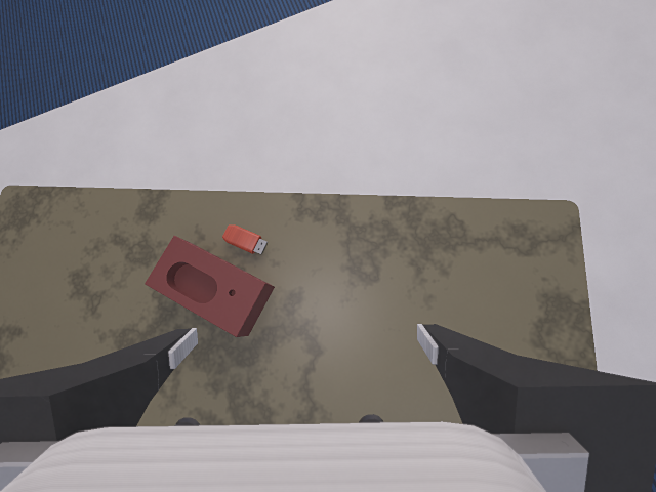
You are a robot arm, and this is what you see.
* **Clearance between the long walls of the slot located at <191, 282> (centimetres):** 2.6
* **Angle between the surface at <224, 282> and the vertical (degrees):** 90
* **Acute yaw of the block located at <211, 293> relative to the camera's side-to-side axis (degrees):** 27
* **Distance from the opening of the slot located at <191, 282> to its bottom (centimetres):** 1.3
